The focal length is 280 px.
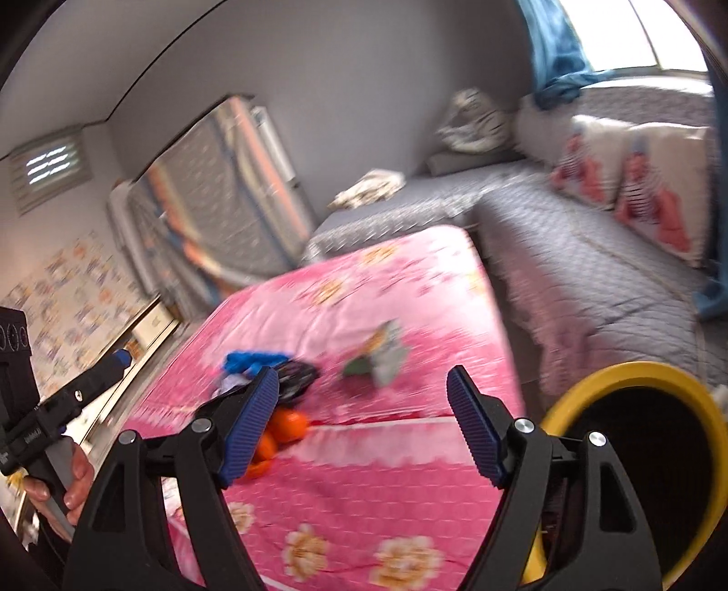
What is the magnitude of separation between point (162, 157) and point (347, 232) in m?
1.86

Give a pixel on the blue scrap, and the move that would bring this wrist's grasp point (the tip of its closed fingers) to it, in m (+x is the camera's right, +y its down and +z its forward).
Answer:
(253, 359), offset (-0.165, 0.059, 0.255)

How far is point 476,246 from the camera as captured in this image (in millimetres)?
1312

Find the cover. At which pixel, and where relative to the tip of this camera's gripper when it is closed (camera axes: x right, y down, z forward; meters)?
(364, 478), offset (0.000, 0.120, 0.074)

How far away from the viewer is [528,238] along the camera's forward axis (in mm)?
683

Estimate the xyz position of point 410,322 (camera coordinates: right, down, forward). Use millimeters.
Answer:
(62, 36, 370)

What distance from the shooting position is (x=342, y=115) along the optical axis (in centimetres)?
190.8

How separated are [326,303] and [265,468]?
0.33 metres

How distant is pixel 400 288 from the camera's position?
1.485 ft

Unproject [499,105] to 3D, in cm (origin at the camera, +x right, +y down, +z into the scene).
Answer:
(105.2, -147.6, 161.3)

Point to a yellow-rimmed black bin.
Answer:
[637, 455]

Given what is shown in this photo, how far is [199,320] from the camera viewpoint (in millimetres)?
2551

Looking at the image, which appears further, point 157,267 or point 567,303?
point 157,267

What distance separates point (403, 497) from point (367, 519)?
0.03 metres

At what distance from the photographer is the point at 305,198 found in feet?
7.60

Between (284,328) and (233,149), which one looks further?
(233,149)

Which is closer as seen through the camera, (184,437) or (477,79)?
(184,437)

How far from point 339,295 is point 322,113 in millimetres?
2049

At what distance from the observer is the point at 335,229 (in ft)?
4.84

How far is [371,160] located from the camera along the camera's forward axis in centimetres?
208.6
